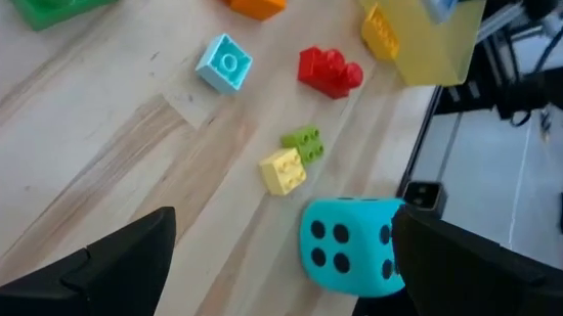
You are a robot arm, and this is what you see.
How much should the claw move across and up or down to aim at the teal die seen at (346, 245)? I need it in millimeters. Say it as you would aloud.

right: sixty-eight millimetres, down: one hundred eight millimetres

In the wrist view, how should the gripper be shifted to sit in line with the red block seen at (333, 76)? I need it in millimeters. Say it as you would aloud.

right: sixty-eight millimetres, up: twenty-three millimetres

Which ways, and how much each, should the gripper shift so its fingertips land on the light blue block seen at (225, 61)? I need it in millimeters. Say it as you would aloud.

left: thirty-two millimetres, up: forty millimetres, forward: one hundred seventy-four millimetres

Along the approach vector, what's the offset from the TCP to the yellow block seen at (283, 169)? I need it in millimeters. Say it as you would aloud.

one hundred sixty-nine millimetres

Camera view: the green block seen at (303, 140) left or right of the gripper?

right

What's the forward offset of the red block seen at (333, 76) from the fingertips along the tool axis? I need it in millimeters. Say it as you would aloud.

two hundred thirty-six millimetres

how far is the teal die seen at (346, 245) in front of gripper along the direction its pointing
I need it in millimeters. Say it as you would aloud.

one hundred forty-two millimetres

